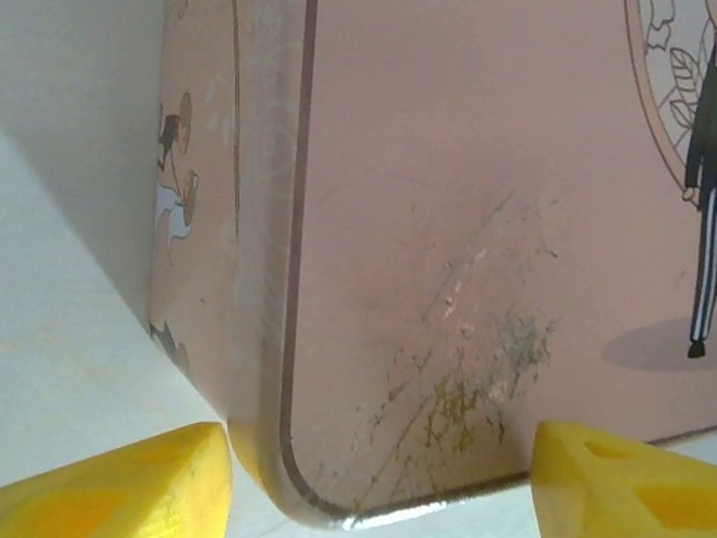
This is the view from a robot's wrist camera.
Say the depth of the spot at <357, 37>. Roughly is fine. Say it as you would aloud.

seven centimetres

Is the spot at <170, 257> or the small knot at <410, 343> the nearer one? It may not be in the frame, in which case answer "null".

null

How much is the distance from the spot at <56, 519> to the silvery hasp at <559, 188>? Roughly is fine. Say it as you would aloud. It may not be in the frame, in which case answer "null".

null

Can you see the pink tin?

yes

